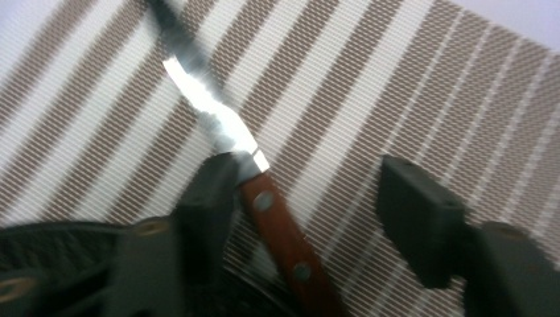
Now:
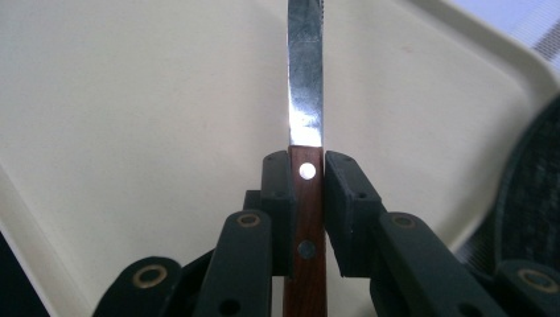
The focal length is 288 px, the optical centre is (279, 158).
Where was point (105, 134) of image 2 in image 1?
out of view
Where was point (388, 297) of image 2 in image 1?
on the gripper
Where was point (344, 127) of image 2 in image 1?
out of view
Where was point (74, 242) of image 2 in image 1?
out of view
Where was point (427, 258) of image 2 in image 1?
on the gripper
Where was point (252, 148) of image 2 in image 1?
out of view
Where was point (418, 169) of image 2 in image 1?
out of view
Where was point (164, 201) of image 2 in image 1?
out of view
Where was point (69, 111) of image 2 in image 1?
out of view
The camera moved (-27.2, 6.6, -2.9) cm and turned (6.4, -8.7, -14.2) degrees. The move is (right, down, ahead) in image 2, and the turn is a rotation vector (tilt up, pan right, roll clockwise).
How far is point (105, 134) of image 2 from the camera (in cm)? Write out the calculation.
Same point in image 1: out of view, so can't triangulate
Estimated depth ≈ 18.2 cm
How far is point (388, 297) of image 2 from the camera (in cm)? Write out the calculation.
Same point in image 1: it moves with the camera, so can't triangulate
Estimated depth ≈ 6.4 cm
